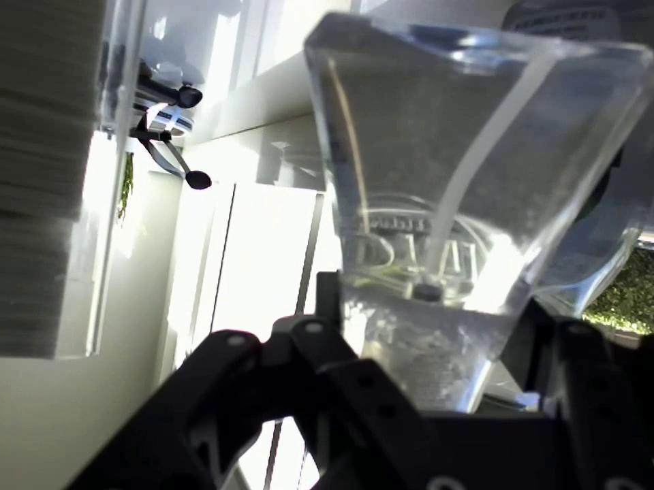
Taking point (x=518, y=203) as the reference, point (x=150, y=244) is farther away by one hundred seventy-five centimetres.
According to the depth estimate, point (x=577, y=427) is eight centimetres from the camera.
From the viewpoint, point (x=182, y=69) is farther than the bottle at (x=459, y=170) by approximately forty-three centimetres.
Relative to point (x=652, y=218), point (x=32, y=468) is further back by one hundred fifty-three centimetres.
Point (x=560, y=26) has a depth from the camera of twenty-two centimetres.
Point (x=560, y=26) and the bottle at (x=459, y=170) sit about thirteen centimetres from each other.
